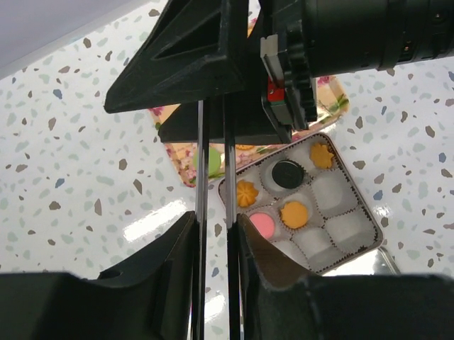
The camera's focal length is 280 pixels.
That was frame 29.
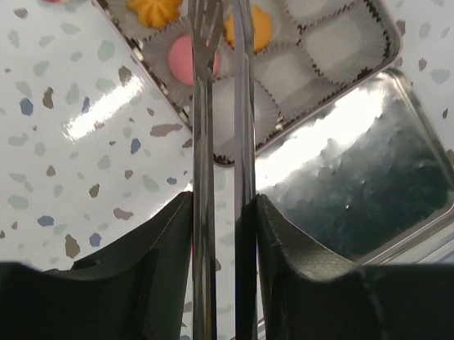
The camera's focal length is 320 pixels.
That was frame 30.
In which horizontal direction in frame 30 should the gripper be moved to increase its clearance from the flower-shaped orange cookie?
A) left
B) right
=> B)
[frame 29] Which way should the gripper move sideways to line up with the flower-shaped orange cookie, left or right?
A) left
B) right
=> B)
